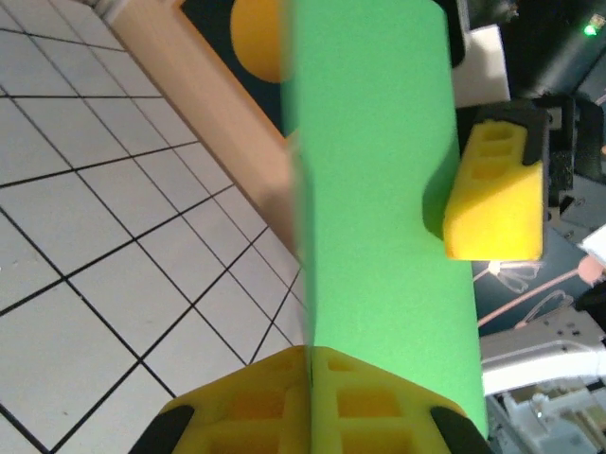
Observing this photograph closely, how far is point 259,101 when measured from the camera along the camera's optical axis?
2.337 ft

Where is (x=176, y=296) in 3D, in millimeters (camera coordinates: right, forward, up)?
(-142, 424, -76)

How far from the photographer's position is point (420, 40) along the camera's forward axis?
123 millimetres

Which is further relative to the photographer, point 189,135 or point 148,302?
point 189,135

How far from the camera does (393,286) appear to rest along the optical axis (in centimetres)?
11.2

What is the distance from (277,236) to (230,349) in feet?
0.993

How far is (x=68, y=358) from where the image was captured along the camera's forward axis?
0.970 ft

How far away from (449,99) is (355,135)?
0.154ft

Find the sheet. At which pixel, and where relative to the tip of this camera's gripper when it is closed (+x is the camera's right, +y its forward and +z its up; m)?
[379, 189], offset (0.021, 0.015, 0.046)

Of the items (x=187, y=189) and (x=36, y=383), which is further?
(x=187, y=189)

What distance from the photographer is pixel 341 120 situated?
10.2 centimetres

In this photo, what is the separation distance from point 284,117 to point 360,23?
2.053 ft

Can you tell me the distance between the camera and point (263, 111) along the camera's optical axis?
0.717 m

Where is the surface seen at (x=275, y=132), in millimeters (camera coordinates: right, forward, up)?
(-51, 725, 187)

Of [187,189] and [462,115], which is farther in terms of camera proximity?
[187,189]

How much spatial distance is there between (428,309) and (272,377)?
0.067 meters

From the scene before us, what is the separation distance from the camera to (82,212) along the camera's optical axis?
1.274 ft

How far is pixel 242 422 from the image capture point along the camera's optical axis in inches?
2.33
